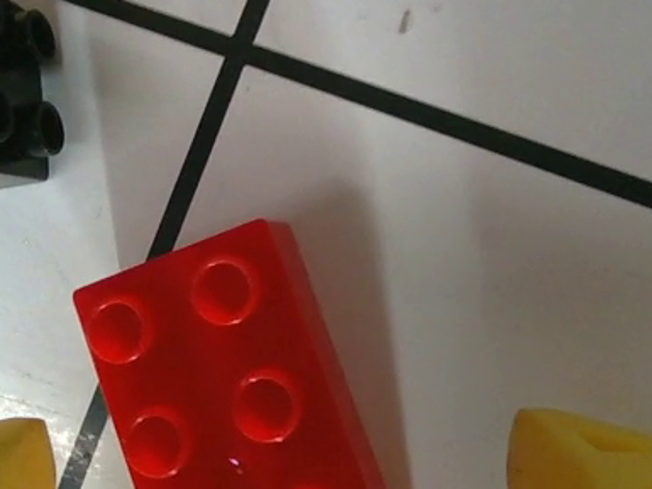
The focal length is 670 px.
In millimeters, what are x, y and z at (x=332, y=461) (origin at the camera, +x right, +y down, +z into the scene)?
(1, 28, 90)

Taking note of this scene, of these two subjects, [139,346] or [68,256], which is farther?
[68,256]

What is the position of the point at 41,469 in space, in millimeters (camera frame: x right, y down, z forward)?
(-38, 30, 88)

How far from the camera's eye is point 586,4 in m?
0.106

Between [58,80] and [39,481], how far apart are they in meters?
0.068

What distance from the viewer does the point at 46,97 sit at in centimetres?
11.6

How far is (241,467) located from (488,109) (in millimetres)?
66

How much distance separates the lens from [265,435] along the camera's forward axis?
8.9cm

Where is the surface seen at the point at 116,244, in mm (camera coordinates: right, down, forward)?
(-37, 0, 115)

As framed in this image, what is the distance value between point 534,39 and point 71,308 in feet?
0.294

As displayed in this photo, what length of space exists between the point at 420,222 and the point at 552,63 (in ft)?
0.106

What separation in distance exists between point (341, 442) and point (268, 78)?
59 millimetres

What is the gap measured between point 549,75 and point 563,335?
0.040 m

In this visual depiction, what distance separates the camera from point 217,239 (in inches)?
3.64

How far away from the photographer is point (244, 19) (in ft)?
0.367

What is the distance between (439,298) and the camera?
109 mm

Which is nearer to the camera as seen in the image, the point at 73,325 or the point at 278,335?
the point at 278,335

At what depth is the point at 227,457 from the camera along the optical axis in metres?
0.091

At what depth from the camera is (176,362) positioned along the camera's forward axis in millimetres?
91

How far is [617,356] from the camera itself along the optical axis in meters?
0.106
